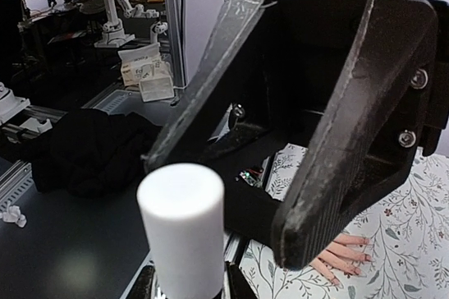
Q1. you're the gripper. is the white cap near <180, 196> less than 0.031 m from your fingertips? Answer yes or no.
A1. no

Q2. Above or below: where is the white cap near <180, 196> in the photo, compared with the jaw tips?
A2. above

